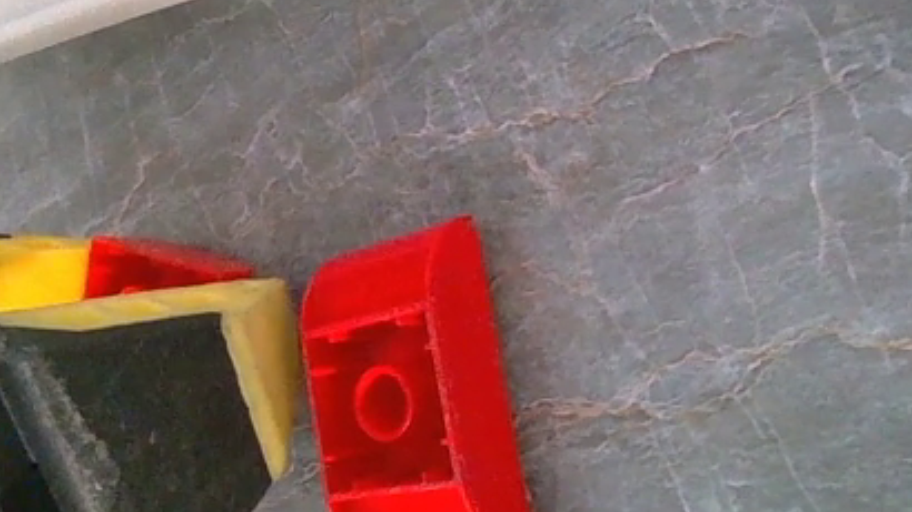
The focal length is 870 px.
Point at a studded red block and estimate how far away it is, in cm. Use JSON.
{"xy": [125, 266], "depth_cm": 20.0}
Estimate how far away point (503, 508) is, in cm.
15.0
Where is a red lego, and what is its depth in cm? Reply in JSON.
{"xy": [423, 468], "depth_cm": 15.1}
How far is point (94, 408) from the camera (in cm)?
13.2
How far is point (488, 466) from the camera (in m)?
0.150
